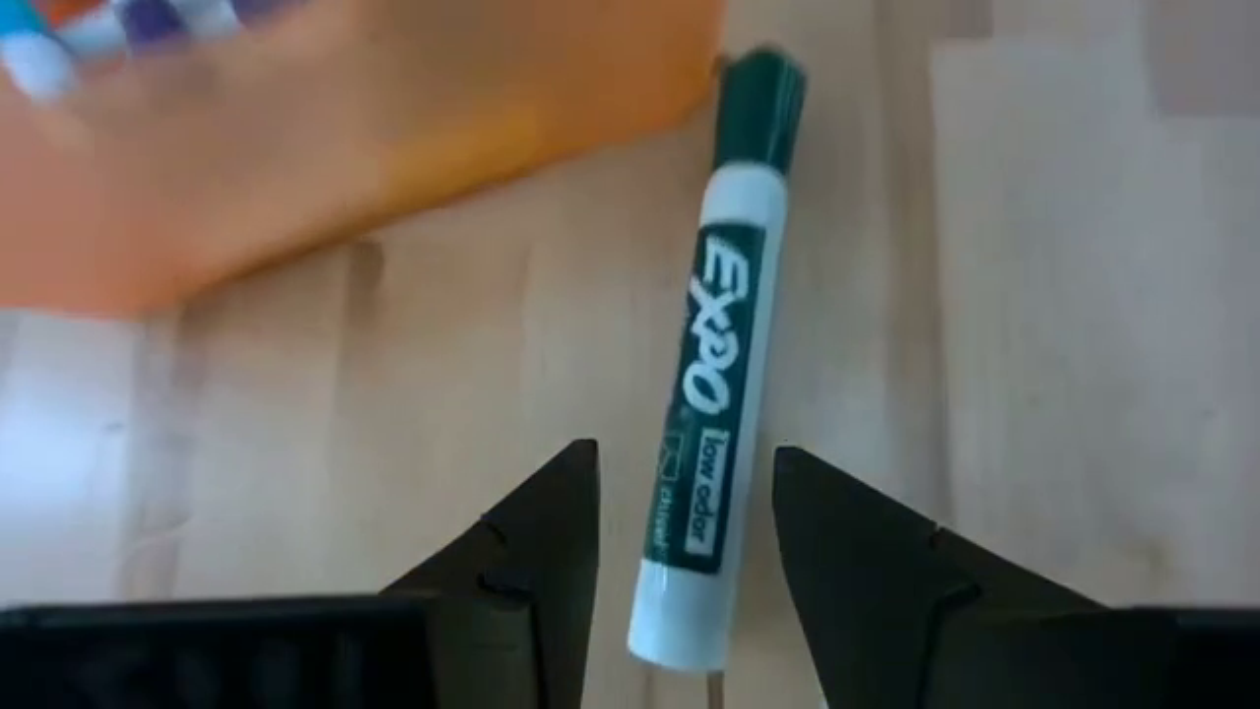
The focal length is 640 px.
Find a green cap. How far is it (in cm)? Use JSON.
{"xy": [758, 115], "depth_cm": 12.8}
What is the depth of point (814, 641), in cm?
8.8
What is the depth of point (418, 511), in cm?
13.7
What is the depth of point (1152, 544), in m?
0.116
